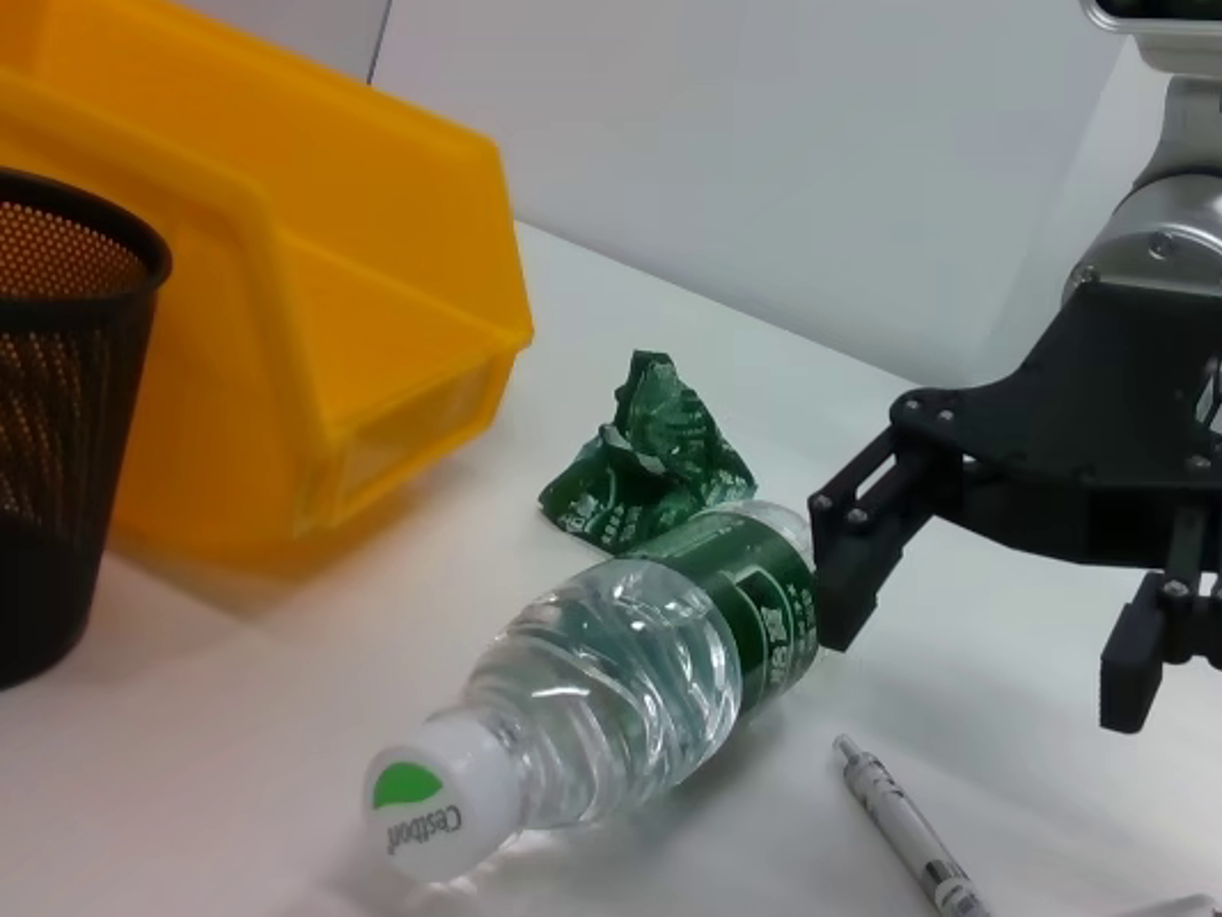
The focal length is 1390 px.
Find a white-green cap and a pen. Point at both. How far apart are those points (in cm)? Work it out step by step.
White-green cap: pixel (441, 792), depth ≈ 30.2 cm
Pen: pixel (883, 801), depth ≈ 40.9 cm
Gap in the image plane ≈ 11.3 cm
Depth gap = 40.9 - 30.2 = 10.7 cm
Distance = √(gap in the image plane² + depth gap²) = √(11.3² + 10.7²) = 15.6 cm
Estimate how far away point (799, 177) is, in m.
0.817
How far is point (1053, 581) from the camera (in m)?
0.620
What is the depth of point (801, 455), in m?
0.656
